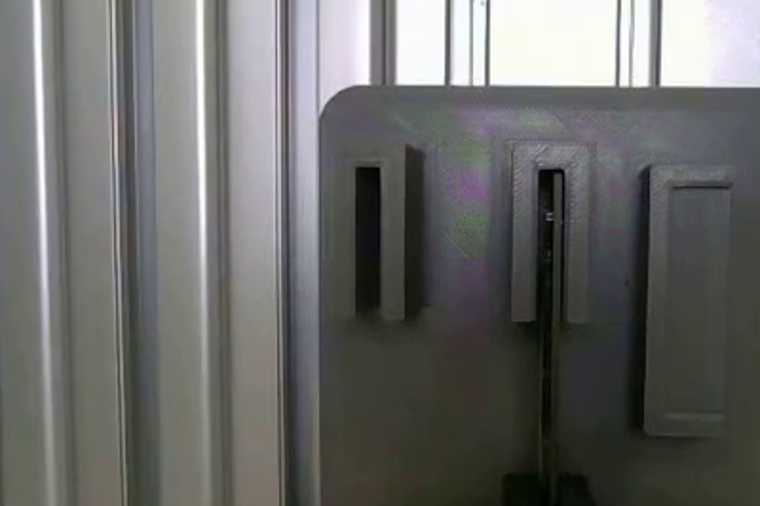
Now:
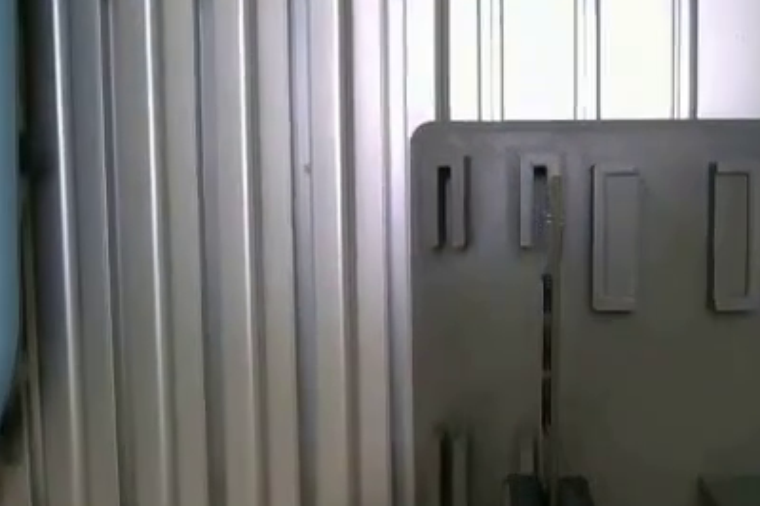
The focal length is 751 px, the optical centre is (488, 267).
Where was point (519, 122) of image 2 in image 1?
[516, 89]
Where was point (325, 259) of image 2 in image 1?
[173, 316]
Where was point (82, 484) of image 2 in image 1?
out of view
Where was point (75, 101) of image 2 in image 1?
out of view
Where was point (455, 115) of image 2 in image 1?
[403, 62]
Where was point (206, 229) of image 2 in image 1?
out of view
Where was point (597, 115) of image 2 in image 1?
[654, 75]
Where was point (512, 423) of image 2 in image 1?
out of view
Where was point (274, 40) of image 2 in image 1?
out of view
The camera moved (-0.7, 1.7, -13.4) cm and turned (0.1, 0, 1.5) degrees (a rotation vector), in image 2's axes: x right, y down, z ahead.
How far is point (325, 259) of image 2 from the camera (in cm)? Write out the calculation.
Match in image 1: (173, 316)
Lens distortion: small
With the camera's turn undone = (173, 316) rotated by (-0.1, 0, -1.5) degrees = (174, 326)
Shift in x = 174 − 325 = -151 px
Pixels from centre = 174 − 488 = -314 px
Depth = (focal length × move right − pixels from centre × move ahead) ÷ shift = (751 × (-0.7) − (-314) × (-13.4)) ÷ (-151) = (-525.7 − 4207.6) ÷ (-151) = -4733.3 ÷ (-151) = 31.3 cm
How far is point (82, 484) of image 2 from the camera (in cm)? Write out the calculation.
Match in image 1: out of view, so can't triangulate
Depth by eye ≈ 32.3 cm
